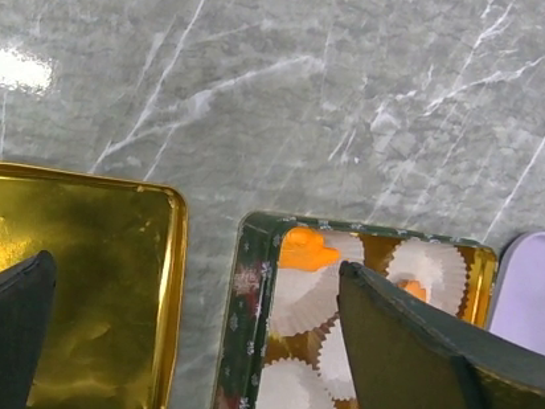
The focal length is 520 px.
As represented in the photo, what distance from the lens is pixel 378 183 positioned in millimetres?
384

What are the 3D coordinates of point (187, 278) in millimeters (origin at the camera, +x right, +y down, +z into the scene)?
(-55, 47, 325)

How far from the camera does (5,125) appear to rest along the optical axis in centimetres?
26.9

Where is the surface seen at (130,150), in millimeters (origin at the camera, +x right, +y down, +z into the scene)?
(-85, -32, 301)

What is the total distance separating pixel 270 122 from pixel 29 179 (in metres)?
0.15

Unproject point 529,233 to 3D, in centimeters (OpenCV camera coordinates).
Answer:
(20.9, 2.4, 44.6)

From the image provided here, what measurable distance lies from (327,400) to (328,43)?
238mm

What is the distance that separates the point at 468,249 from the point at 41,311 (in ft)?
1.01

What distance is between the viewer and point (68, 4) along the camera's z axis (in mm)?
277

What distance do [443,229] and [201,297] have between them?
0.658 feet

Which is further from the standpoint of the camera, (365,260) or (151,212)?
(365,260)

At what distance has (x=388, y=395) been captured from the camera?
0.361 feet

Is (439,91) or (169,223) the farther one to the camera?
(439,91)

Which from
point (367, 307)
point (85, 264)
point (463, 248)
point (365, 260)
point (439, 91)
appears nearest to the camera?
point (367, 307)

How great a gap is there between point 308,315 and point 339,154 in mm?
113

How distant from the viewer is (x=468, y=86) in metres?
0.41

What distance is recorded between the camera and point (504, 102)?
43.0 cm

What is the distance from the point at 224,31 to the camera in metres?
0.32

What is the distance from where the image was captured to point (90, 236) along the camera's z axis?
0.29 m

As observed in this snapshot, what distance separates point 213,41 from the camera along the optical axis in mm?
318

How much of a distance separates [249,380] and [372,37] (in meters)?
0.24

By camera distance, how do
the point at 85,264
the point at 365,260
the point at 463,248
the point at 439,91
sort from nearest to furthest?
the point at 85,264 < the point at 365,260 < the point at 463,248 < the point at 439,91

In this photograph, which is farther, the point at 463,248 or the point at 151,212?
the point at 463,248
